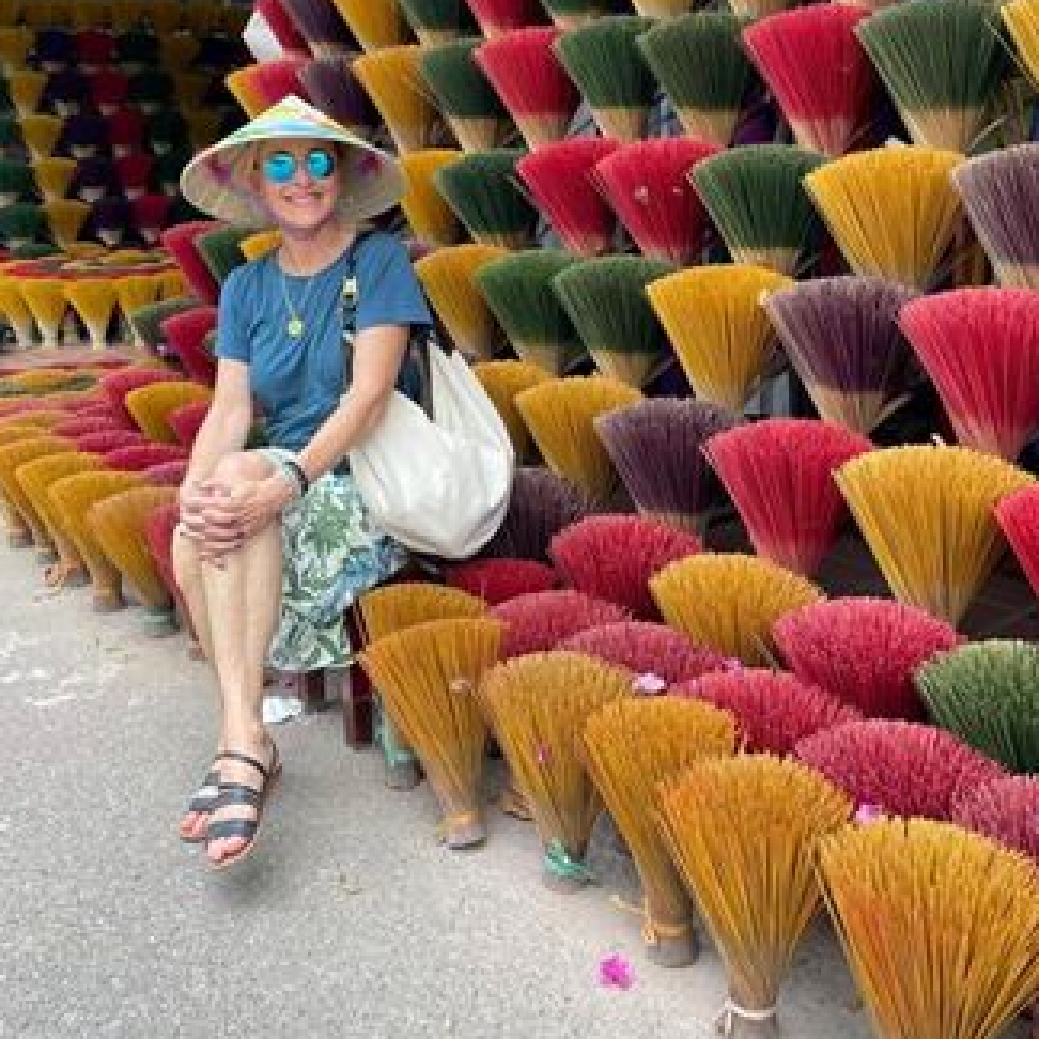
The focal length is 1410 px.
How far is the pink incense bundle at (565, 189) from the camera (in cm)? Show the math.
Endpoints: (575, 137), (575, 254)
True span ≈ 19.6 cm
Span in the image = 254 − 137 = 117 px
Depth = focal length × true span / span in the image = 1410 × 19.6 / 117 = 236.2 cm
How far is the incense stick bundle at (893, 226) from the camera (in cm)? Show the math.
Endpoints: (809, 197), (959, 197)
True span ≈ 19.0 cm
Span in the image = 959 − 809 = 150 px
Depth = focal length × true span / span in the image = 1410 × 19.0 / 150 = 178.6 cm
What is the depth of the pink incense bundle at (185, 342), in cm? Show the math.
Endpoints: (207, 306), (209, 388)
True span ≈ 17.9 cm
Span in the image = √((209 − 207)² + (388 − 306)²) = 82 px
Depth = focal length × true span / span in the image = 1410 × 17.9 / 82 = 307.8 cm
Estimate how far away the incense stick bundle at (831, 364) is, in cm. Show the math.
Endpoints: (850, 274), (850, 431)
True span ≈ 19.8 cm
Span in the image = 431 − 274 = 157 px
Depth = focal length × true span / span in the image = 1410 × 19.8 / 157 = 177.8 cm
